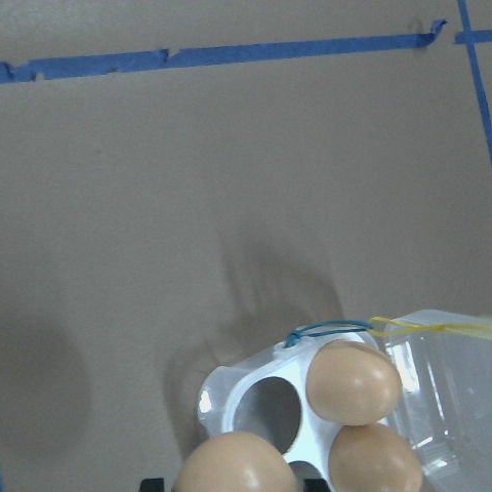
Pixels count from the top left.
How wide should I open the fingers to get around the egg at pixel x=354, y=388?
4.6 cm
What depth would a depth sensor at the camera report for the egg at pixel x=354, y=388?
23.2 cm
